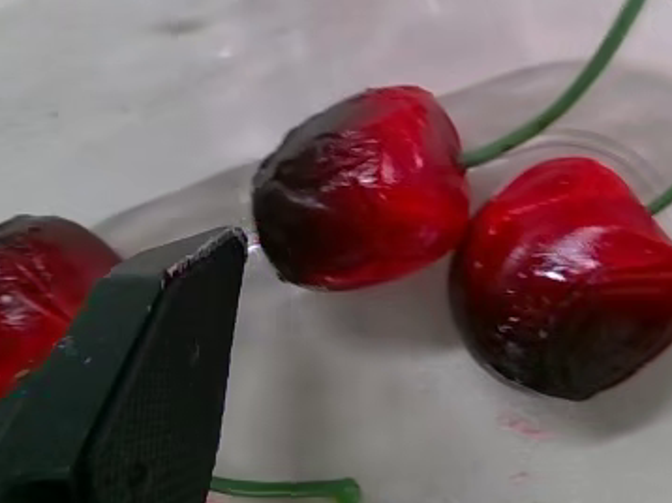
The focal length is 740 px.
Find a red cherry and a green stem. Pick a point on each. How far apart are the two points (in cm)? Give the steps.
Red cherry: pixel (571, 289), depth ≈ 9.2 cm
Green stem: pixel (342, 492), depth ≈ 10.2 cm
Offset in the image plane ≈ 4.2 cm
Depth offset = 10.2 − 9.2 = 1.0 cm
Distance = √(offset in the image plane² + depth offset²) = √(4.2² + 1.0²) = 4.3 cm
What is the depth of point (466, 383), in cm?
10.3
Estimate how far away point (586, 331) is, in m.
0.093
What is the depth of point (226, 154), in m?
0.116
